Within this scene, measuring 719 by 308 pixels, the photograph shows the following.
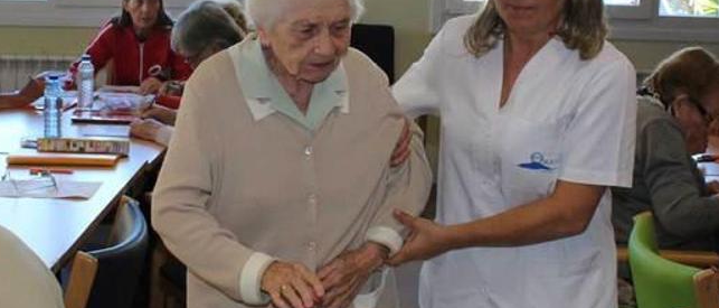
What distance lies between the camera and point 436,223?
7.02ft

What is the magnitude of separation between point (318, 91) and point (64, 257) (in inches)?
40.1

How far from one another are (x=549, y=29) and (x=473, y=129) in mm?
213

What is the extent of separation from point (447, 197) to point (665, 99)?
1.85m

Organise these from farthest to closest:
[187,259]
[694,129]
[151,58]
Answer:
[151,58], [694,129], [187,259]

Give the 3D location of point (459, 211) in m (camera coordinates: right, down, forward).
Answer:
(0.17, 0.10, 2.19)

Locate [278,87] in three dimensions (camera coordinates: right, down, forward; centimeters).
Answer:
(-13, -11, 201)

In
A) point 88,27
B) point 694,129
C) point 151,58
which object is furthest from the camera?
point 88,27

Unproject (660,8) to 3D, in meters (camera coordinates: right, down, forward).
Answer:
(1.83, -0.89, 7.64)

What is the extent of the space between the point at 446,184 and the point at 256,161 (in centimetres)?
40

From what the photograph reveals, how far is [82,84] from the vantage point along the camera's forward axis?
16.9 ft

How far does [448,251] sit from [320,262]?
23 cm

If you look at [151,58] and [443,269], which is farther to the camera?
[151,58]

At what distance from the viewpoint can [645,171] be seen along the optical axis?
143 inches

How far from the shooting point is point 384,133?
2.10 metres

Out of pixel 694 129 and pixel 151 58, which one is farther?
pixel 151 58

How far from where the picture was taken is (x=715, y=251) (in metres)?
3.92

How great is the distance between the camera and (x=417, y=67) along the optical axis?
7.61ft

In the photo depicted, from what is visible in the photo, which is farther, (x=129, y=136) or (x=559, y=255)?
(x=129, y=136)

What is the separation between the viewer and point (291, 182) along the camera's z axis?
201 cm

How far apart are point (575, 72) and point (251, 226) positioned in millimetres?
599

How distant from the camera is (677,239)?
12.1 feet

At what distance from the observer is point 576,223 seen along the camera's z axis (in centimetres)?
206
